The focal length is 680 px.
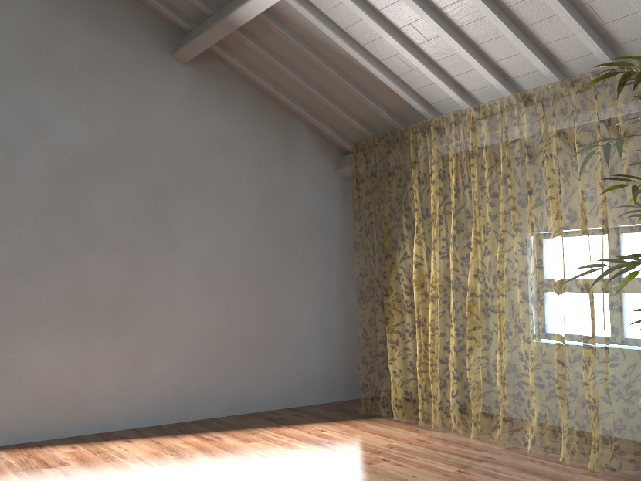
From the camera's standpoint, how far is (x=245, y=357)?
21.1 ft

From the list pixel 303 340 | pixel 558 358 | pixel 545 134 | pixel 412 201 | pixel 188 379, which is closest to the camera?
pixel 188 379

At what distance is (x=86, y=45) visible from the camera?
5.76 m

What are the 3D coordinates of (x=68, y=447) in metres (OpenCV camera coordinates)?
(-1.87, 1.54, 5.16)

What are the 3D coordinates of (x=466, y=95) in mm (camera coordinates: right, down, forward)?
(1167, -1164, 5447)

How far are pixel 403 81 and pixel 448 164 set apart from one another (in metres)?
10.2

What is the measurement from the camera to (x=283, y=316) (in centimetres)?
667

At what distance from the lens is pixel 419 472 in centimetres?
431

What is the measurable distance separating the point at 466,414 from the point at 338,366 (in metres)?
8.19

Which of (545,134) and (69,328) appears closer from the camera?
(69,328)

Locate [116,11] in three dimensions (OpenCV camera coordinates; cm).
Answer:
(-175, -196, 592)

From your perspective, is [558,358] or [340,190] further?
[558,358]

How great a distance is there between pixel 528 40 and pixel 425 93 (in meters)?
1.21

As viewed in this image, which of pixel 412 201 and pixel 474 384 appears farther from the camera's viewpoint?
pixel 474 384

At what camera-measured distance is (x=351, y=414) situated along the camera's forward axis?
20.6 ft

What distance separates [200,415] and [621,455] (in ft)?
26.4

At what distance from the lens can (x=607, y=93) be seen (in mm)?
11449

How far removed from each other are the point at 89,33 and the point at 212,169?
154cm

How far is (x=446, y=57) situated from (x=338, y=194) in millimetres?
2333

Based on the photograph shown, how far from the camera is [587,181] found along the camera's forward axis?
12511 millimetres

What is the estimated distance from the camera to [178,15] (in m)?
5.94

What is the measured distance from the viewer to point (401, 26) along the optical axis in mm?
4999

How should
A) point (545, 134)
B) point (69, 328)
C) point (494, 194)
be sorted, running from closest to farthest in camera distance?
point (69, 328) → point (494, 194) → point (545, 134)
